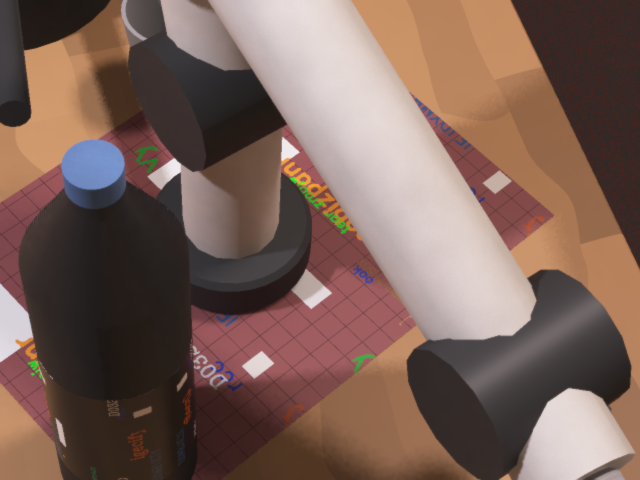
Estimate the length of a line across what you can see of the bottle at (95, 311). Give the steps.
Real span ≈ 8.5 cm
Endpoints: (28, 314), (190, 307)
Span in pixels = √((190 - 28)² + (314 - 307)²) = 162 px
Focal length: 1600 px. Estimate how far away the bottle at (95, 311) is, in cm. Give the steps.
Depth = focal length · real span / span in pixels = 1600 · 8.5 / 162 = 84.0 cm
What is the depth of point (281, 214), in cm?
108.9
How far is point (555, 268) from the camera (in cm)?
111.7
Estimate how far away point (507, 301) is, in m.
0.855
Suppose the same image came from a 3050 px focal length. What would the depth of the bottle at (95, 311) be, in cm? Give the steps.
Depth = focal length · real span / span in pixels = 3050 · 8.5 / 162 = 160.0 cm
